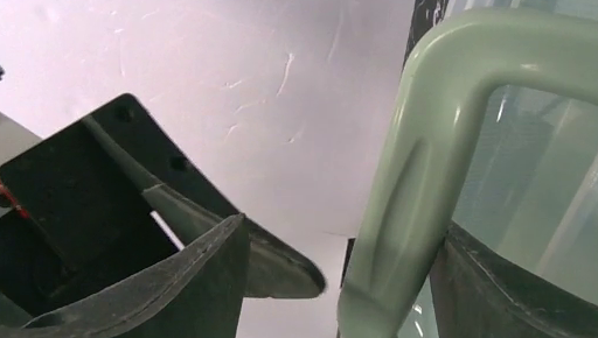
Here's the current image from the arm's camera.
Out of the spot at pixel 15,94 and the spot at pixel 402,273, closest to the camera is the spot at pixel 402,273.
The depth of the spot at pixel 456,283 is 10.9 cm.
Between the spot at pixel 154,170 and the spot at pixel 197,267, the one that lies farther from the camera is the spot at pixel 154,170.
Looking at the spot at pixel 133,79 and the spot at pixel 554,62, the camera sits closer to the spot at pixel 554,62.
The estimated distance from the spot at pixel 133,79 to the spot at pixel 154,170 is 44.4 cm.
